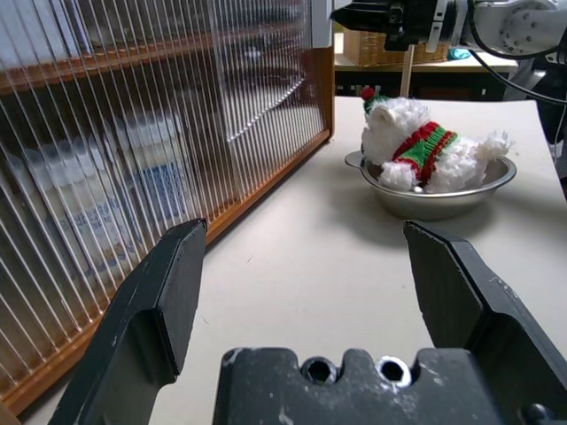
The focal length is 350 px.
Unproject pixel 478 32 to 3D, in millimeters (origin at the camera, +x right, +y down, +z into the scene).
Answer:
(189, -176, 336)

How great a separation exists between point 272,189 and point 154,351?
0.342m

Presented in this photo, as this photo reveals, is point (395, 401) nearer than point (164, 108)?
Yes

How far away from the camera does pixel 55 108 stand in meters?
0.183

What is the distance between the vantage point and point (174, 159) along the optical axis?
260 mm

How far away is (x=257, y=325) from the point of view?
23.6 cm

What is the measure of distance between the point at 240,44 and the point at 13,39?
17.7cm

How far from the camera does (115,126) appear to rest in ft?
0.700

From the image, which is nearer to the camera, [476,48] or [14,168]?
[14,168]

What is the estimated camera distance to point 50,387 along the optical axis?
20.1cm

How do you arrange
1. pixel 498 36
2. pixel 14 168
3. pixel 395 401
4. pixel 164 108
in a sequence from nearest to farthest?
pixel 395 401 → pixel 14 168 → pixel 164 108 → pixel 498 36

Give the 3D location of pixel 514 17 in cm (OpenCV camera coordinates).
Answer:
(20.9, -17.8, 31.3)

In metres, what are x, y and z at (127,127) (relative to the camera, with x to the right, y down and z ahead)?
(-0.100, -0.054, 0.221)

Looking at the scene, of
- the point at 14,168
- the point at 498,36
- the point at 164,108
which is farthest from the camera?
the point at 498,36

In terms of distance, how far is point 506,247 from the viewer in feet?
0.932

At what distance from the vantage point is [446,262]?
0.279 feet

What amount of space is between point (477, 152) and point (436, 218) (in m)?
0.068

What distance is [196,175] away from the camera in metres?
0.285

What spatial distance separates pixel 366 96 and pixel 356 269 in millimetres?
187

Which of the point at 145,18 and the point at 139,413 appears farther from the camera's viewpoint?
the point at 145,18

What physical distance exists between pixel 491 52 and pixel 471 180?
0.136 metres

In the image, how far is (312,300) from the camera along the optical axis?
0.834 feet

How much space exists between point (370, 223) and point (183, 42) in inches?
8.69
